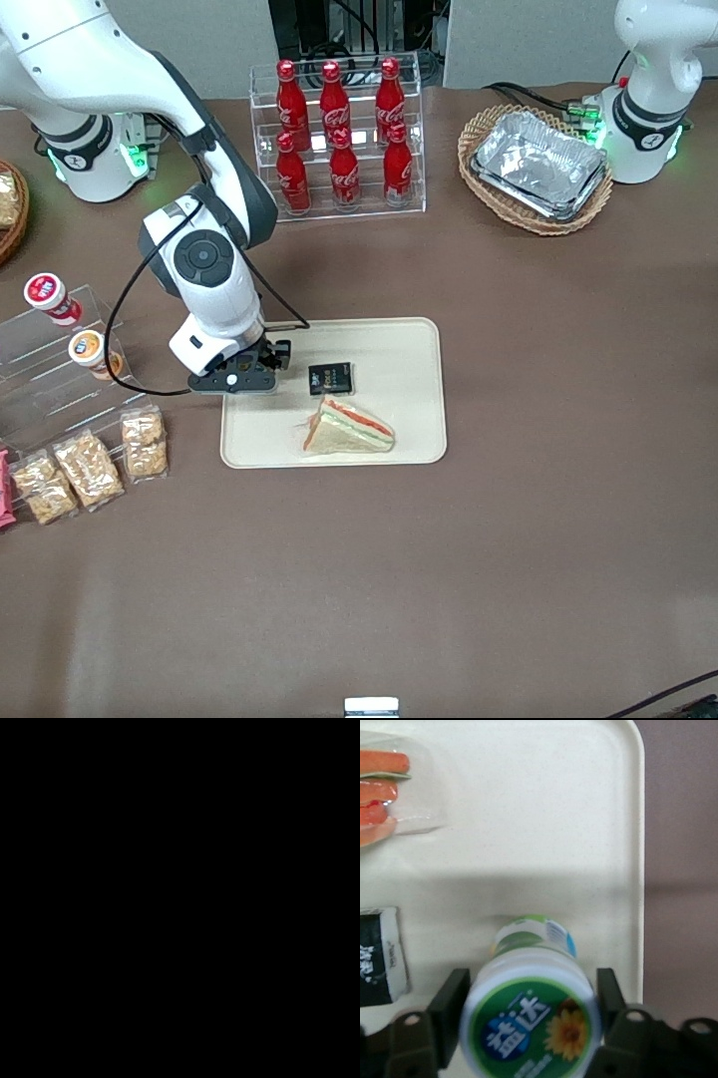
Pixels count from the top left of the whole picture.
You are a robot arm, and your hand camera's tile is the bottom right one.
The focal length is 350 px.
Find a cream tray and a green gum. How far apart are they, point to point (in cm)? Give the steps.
Cream tray: at (535, 807), depth: about 21.4 cm
Green gum: at (529, 1020), depth: about 13.1 cm
Gap across the image: about 9.3 cm
Depth gap = 21.4 - 13.1 = 8.3 cm
Straight-line distance = sqrt(gap across the image^2 + depth gap^2) = sqrt(9.3^2 + 8.3^2) = 12.5 cm
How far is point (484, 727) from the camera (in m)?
0.208
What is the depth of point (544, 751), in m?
0.211
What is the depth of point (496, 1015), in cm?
12.9
